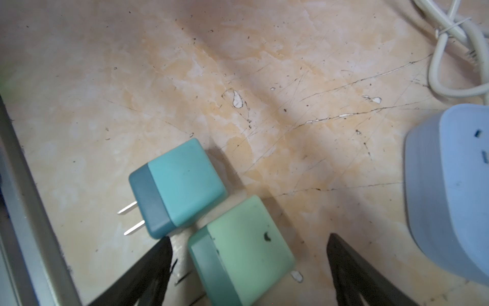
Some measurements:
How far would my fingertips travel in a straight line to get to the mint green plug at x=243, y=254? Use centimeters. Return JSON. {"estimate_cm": 0.9}
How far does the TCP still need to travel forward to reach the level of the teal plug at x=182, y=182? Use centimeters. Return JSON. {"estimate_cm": 1.7}
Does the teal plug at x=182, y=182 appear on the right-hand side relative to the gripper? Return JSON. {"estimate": false}
